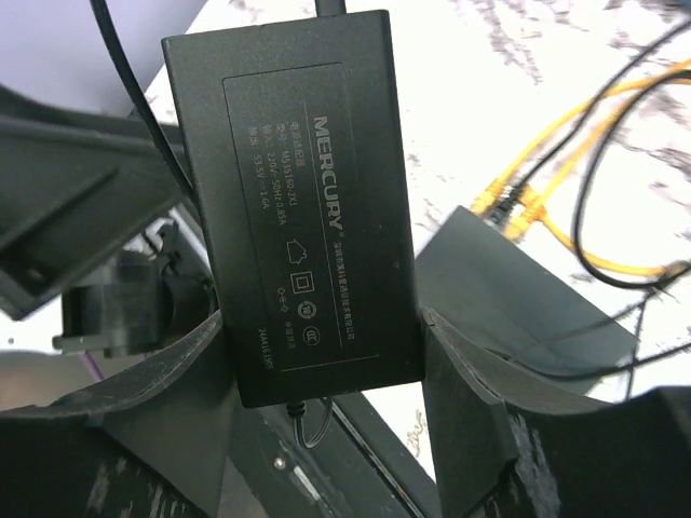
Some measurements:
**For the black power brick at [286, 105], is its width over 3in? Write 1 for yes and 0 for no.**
0

